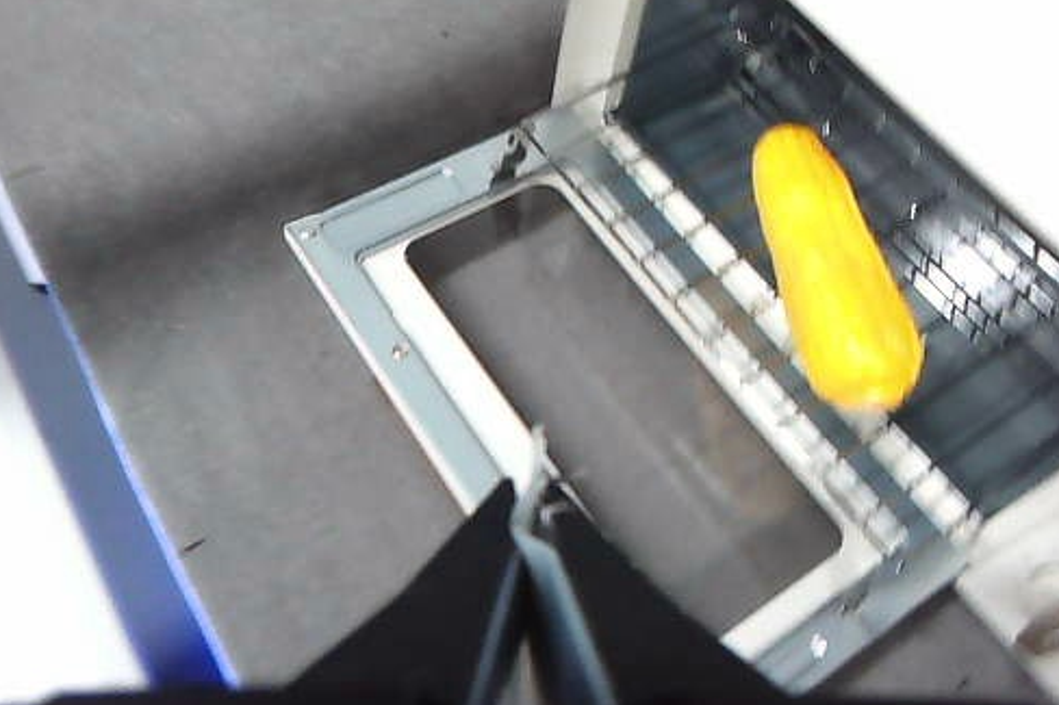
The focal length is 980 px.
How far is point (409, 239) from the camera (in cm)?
46.2
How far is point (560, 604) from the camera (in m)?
0.096
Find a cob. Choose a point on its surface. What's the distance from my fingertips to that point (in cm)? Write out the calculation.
Where the fingertips would meet: at (530, 502), depth ≈ 13.4 cm
Cob: at (834, 261), depth ≈ 37.9 cm
Forward = object depth - fingertip depth = 37.9 - 13.4 = 24.5 cm
Right of the fingertips ≈ 11.7 cm
Down from the fingertips ≈ -4.6 cm
Distance = √(forward² + right² + down²) = √(24.5² + 11.7² + (-4.6)²) = 27.5 cm
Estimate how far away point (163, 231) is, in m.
0.493
